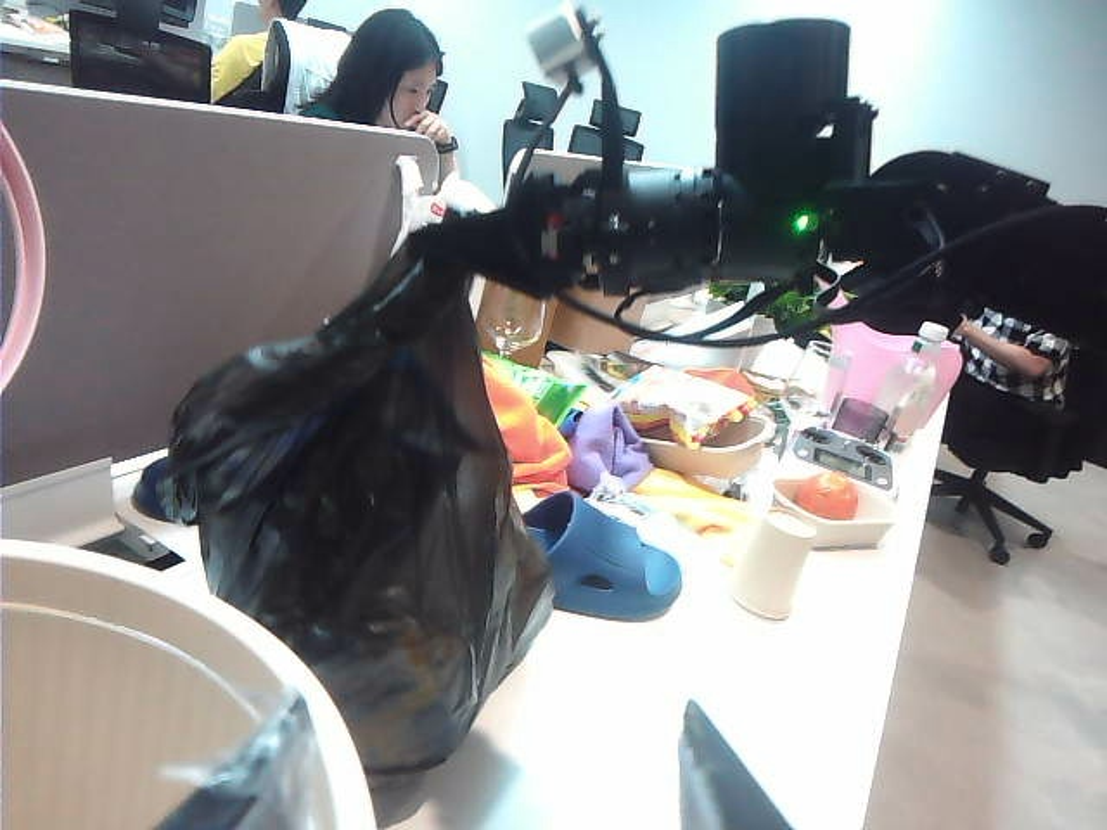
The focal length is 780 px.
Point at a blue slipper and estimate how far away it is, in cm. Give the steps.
Location: (606, 555)
Edges: (567, 611), (622, 521)
Size in the image = sqrt((622 - 567)^2 + (611 - 521)^2) = 105 px
Actual size ≈ 10.4 cm
Depth = focal length * actual size / size in the image = 780 * 10.4 / 105 = 77.3 cm
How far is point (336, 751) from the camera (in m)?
0.223
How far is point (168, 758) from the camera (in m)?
0.268
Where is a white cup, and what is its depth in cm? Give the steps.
Location: (770, 562)
Edges: (753, 615), (788, 514)
Size in the image = sqrt((788 - 753)^2 + (615 - 514)^2) = 107 px
Actual size ≈ 11.2 cm
Depth = focal length * actual size / size in the image = 780 * 11.2 / 107 = 81.6 cm
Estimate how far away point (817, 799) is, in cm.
60.9
